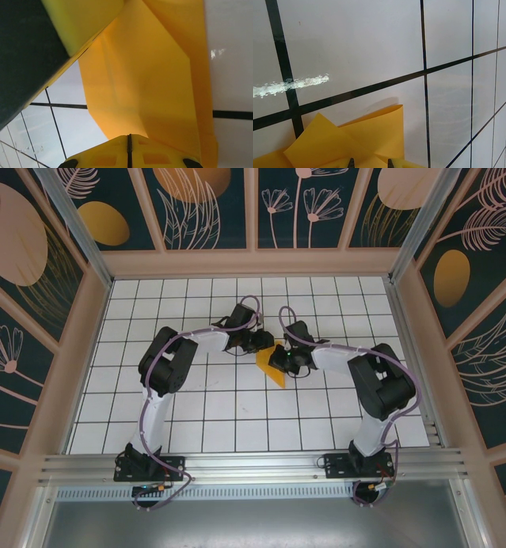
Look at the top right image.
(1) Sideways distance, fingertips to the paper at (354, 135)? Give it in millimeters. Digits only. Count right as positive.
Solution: -8
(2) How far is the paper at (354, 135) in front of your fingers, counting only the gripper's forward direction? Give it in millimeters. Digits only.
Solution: 10
